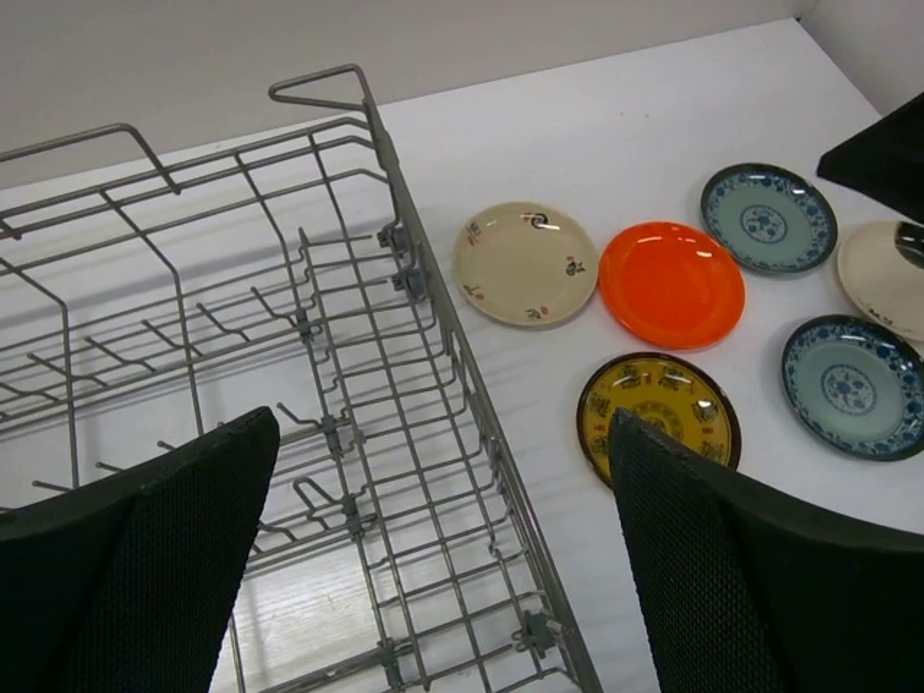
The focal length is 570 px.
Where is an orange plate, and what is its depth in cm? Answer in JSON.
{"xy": [672, 285], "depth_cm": 59.3}
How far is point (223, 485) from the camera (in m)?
0.113
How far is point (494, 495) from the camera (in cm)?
50.2
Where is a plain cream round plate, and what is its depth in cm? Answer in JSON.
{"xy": [884, 285], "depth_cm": 60.2}
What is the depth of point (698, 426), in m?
0.528
